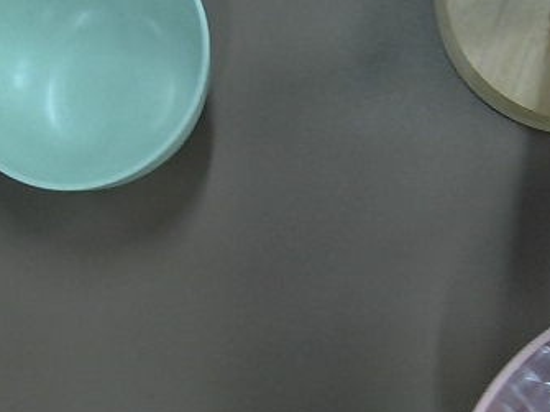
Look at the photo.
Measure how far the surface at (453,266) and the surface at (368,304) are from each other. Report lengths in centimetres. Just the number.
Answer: 4.9
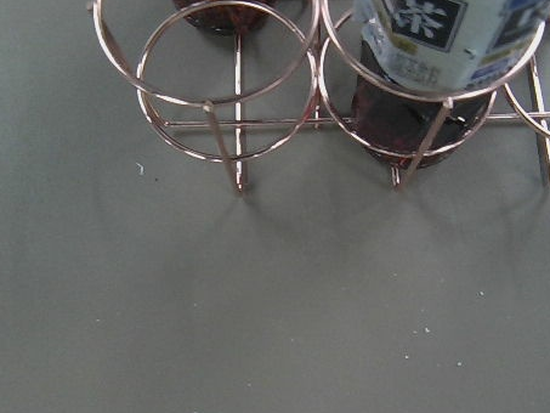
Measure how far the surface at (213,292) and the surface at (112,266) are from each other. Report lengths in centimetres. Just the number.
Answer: 5.8
